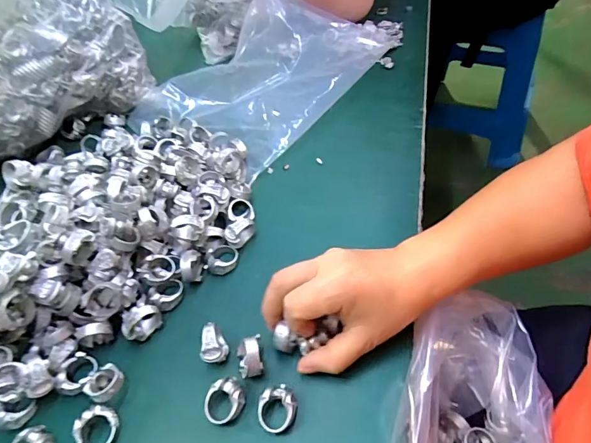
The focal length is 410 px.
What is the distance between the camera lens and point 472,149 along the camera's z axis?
120.1cm

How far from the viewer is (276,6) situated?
1.897 ft

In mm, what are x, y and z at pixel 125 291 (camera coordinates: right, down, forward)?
(-141, 57, 354)

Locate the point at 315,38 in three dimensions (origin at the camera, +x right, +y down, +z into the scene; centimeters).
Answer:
(2.8, -25.3, 54.5)

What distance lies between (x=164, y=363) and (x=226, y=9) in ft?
1.630

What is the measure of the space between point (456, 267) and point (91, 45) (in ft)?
1.516

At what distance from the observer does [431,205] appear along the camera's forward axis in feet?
3.532

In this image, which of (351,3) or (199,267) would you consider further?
(351,3)

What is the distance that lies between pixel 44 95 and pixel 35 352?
0.927 feet

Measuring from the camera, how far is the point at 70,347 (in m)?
0.341

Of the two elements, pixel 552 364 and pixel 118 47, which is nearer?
pixel 552 364

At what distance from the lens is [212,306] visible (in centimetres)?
36.5

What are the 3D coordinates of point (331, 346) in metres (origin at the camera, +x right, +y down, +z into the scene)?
(0.026, 0.088, 0.300)

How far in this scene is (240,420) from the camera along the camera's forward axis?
306mm

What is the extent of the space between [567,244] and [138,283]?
1.163ft

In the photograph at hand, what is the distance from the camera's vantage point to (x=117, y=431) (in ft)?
1.032

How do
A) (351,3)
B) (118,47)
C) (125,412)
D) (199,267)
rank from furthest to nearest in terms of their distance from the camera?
(351,3) → (118,47) → (199,267) → (125,412)

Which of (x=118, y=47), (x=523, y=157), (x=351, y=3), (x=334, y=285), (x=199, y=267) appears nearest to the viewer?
(x=334, y=285)

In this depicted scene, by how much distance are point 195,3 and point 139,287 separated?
44.7 centimetres

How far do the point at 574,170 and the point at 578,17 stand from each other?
155.4cm

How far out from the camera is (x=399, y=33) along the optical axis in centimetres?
55.4

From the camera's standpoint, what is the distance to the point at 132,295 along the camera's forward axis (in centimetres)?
35.7

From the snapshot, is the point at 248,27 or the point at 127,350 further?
the point at 248,27
